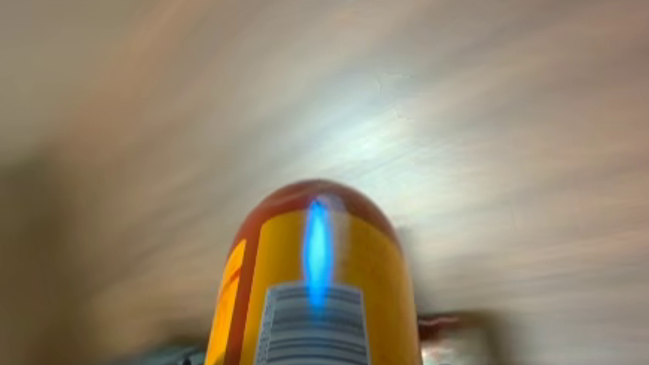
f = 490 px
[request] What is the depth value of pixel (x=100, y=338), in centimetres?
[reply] 81.9 cm
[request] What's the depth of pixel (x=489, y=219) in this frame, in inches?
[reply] 13.9 in
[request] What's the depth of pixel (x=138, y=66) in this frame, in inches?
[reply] 23.2 in
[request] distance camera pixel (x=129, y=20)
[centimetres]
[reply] 57.0 cm
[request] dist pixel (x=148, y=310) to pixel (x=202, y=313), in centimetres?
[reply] 13.4 cm
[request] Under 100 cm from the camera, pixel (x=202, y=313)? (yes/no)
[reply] yes
